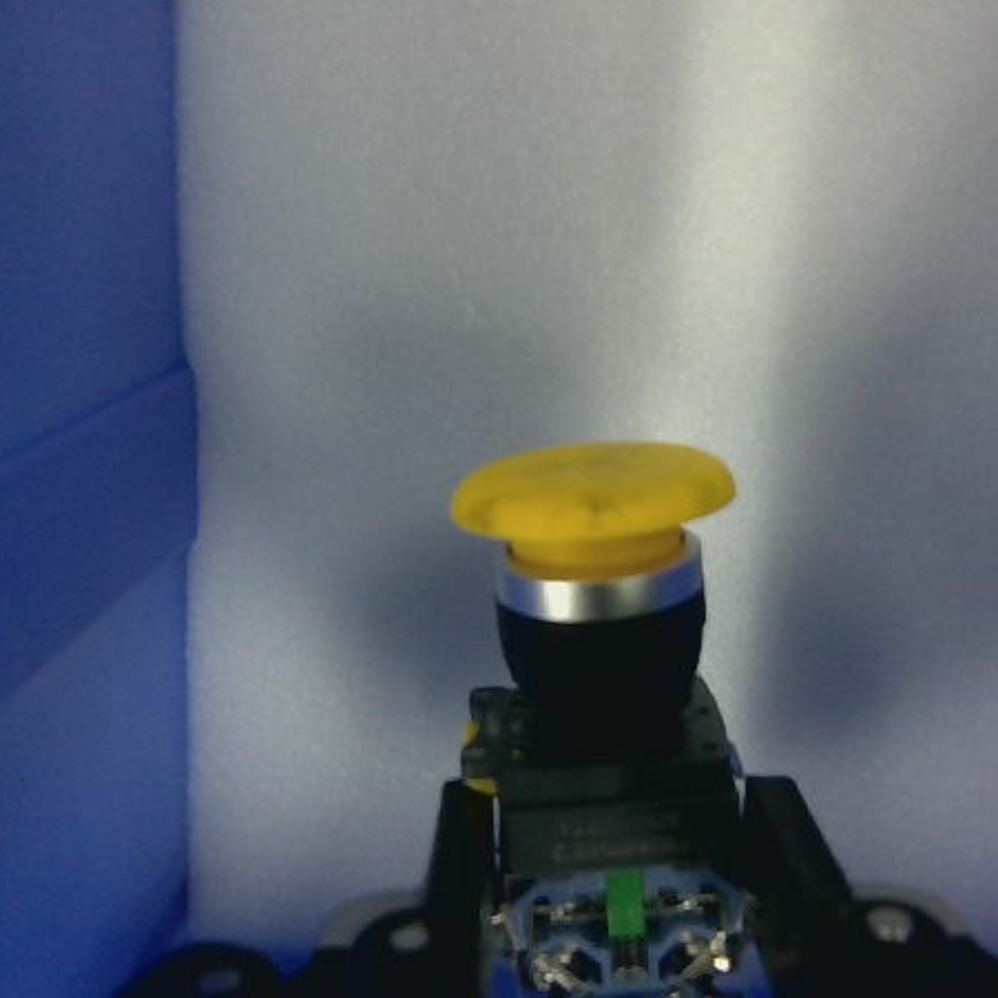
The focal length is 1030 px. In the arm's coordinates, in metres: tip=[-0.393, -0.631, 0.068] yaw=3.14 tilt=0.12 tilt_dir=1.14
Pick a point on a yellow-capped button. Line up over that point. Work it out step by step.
Yellow-capped button: at (594, 512)
Spot straight below the gripper: (618, 837)
Offset right in the picture ≈ -0.003 m
Offset up in the picture ≈ 0.054 m
Picture right, in the arm's axes = (cos(yaw), sin(yaw)) = (cos(3.14), sin(3.14)) = (-1.000, 0.002)
Picture up, in the arm's axes = (-sin(yaw), cos(yaw)) = (-0.002, -1.000)
Move = offset right × picture right + offset up × picture up = -0.003 × (-1.000, 0.002) + 0.054 × (-0.002, -1.000) = (0.003, -0.054) m
Goal = tip + move = (-0.393, -0.631) + (0.003, -0.054) = (-0.390, -0.685) m
Length of the move = √(0.003² + (-0.054)²) = 0.054 m
Lined up before moving (within 0.02 m)? 0.054 ≥ 0.02, so no
